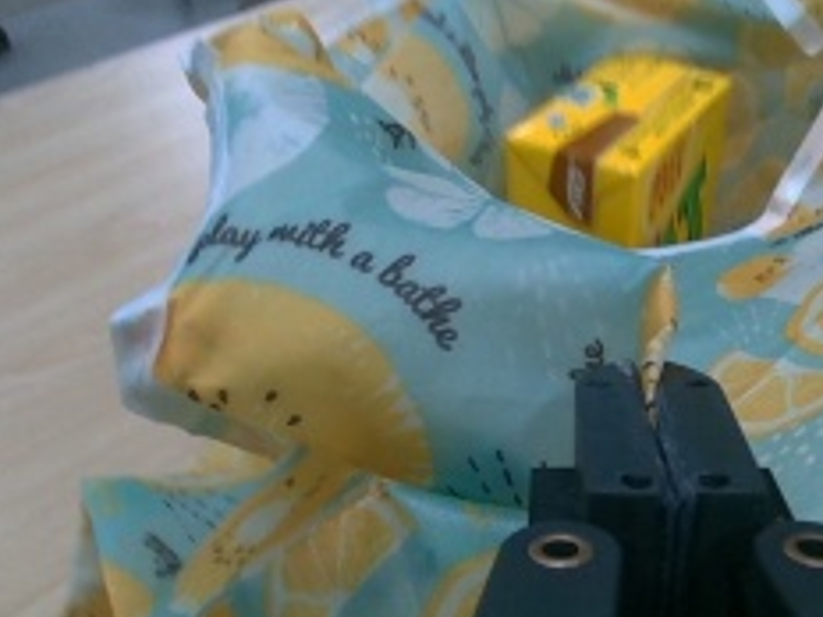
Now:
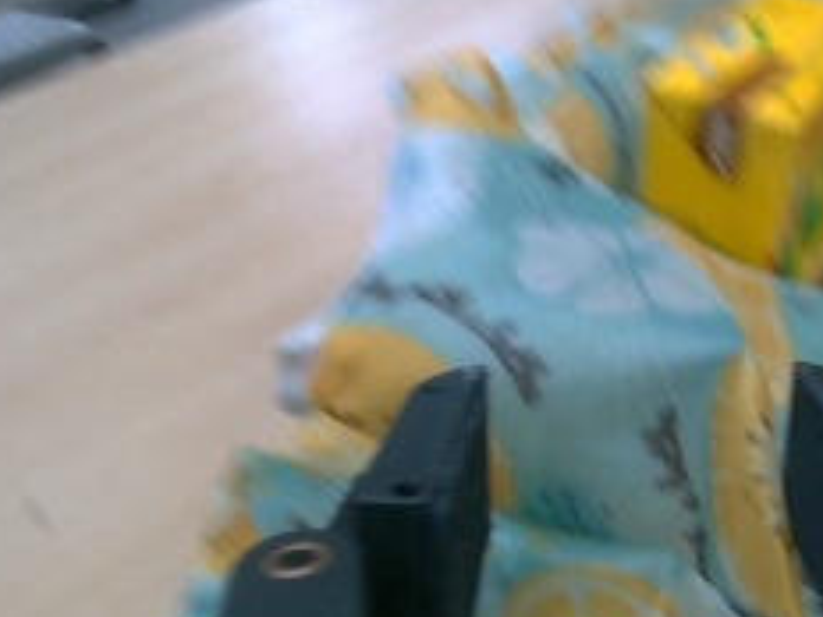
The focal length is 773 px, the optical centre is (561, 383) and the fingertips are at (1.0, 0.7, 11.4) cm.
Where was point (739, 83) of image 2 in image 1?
[588, 132]
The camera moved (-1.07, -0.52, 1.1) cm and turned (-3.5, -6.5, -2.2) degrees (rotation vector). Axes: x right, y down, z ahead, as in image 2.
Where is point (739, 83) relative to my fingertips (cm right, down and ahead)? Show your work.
Same point in image 1: (588, 132)
Lens distortion: small
Corrected for the turn = (588, 132) rotated by (3.5, 6.5, 2.2) degrees = (689, 78)
Shift in x = 689 − 739 = -50 px
Pixels from centre = 689 − 561 = 128 px
Depth = (focal length × move right − pixels from centre × move ahead) / shift = (773 × (-1.07) − 128 × 1.1) / (-50) = (-827.11 − 140.8) / (-50) = -967.91 / (-50) = 19.4 cm
Right of the camera = (x − centre x) × depth / focal length = (739 − 561) × 19.4 / 773 = 4.5 cm
Down from the camera = (y − centre y) × depth / focal length = (83 − 383) × 19.4 / 773 = -7.5 cm
Offset = (right, down, depth) − fingertips = (4.5, -7.5, 19.4) − (1.0, 0.7, 11.4) = (3.5, -8.2, 8.0) cm
Between the fingers? no
